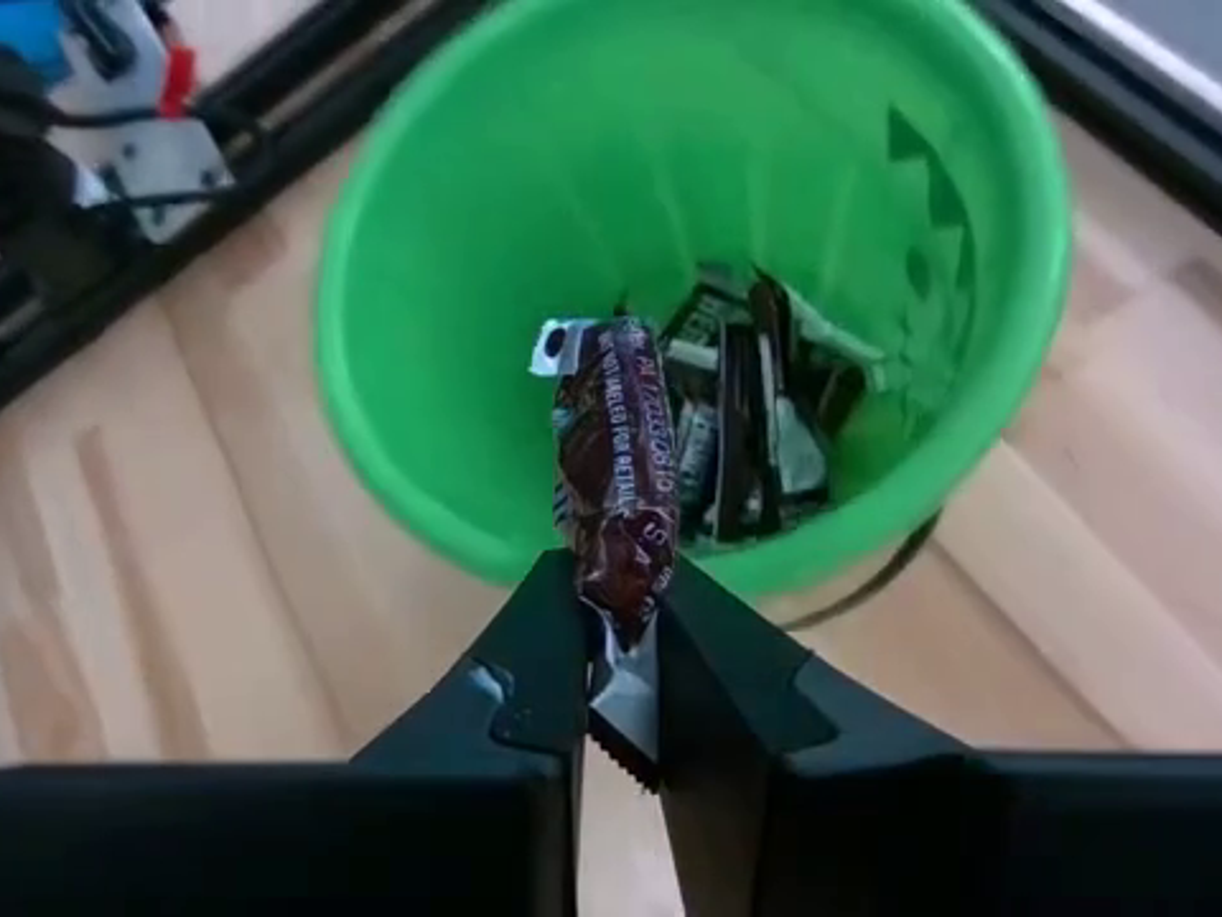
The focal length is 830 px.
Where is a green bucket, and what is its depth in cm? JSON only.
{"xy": [622, 141], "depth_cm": 25.5}
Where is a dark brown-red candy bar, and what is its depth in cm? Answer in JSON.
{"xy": [617, 472], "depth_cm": 9.7}
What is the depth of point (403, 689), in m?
0.311
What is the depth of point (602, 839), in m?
0.273
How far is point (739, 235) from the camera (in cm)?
28.6
